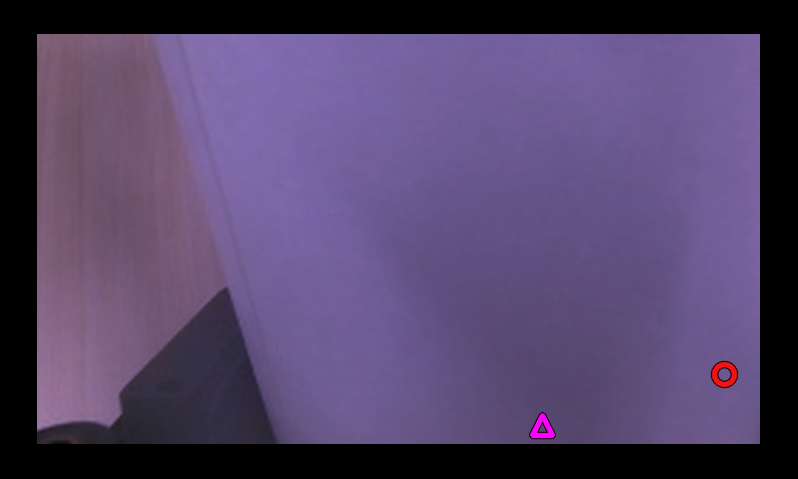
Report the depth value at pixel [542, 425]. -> 2.3 in.
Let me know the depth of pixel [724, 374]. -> 2.5 in.
